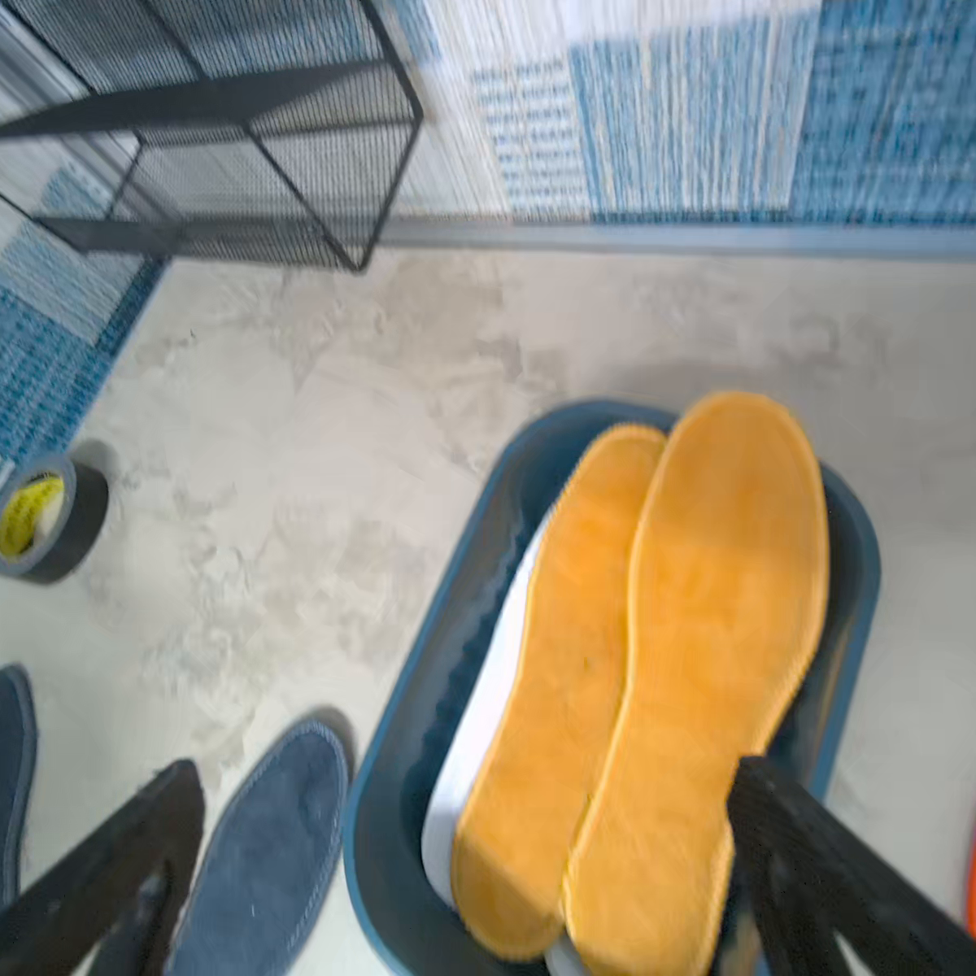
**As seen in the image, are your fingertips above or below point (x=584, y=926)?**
above

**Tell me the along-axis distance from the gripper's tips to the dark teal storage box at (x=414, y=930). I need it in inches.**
2.7

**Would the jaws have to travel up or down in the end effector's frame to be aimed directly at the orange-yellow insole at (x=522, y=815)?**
down

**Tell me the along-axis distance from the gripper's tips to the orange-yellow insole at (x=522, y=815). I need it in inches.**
4.1

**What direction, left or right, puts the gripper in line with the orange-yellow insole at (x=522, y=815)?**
right

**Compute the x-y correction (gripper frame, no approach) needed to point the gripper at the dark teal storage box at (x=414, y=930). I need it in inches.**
0.9 to the left, 7.0 down

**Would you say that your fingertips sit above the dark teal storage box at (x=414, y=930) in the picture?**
yes

